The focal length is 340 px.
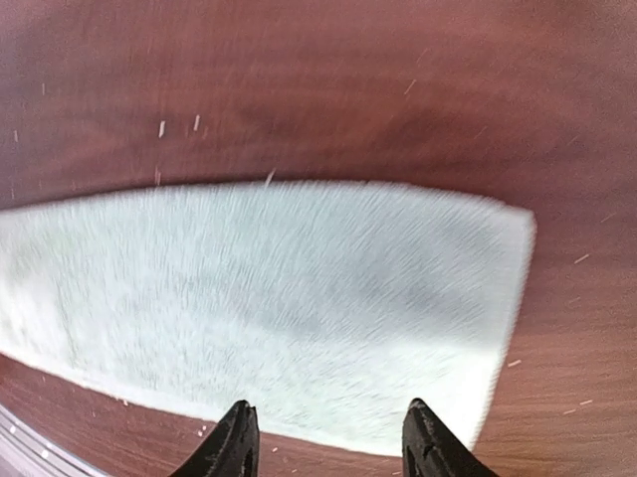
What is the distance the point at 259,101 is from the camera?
0.141m

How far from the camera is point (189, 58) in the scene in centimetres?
14.4

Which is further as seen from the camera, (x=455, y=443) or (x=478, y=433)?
(x=478, y=433)

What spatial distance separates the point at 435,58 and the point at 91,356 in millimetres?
261

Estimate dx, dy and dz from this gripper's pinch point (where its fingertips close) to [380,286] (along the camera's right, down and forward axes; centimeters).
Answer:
(2.3, -3.3, 4.9)

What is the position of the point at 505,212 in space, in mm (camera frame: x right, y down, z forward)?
(77, -10, 129)

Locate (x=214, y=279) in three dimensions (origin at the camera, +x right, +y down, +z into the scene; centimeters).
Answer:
(-5.1, 2.0, 15.2)

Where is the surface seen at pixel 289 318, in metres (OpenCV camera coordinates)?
(-0.015, 0.037, 0.148)

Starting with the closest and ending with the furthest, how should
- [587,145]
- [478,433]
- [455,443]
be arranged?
1. [455,443]
2. [587,145]
3. [478,433]

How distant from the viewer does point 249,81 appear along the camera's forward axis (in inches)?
5.55

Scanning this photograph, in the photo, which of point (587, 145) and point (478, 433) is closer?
point (587, 145)

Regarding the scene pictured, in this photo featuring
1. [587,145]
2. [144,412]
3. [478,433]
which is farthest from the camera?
[144,412]

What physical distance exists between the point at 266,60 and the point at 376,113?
2.24 inches

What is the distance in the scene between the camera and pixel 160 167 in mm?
153

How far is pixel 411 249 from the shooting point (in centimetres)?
13.7

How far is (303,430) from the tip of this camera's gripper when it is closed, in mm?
81

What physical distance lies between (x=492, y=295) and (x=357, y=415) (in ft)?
0.284

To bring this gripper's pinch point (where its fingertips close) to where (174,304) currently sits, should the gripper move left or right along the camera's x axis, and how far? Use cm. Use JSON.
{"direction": "left", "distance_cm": 7.7}

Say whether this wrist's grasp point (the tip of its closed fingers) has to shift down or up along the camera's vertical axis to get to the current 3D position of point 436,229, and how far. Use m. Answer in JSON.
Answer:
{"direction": "up", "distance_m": 0.058}

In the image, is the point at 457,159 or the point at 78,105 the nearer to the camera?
the point at 457,159

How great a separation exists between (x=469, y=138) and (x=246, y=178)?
0.098 m

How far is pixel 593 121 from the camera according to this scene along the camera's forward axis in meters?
0.116

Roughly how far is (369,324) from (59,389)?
253mm

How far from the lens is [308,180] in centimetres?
14.2

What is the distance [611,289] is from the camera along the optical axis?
0.122 metres

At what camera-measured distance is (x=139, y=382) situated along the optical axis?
0.566 feet

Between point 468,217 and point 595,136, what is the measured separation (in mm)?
78
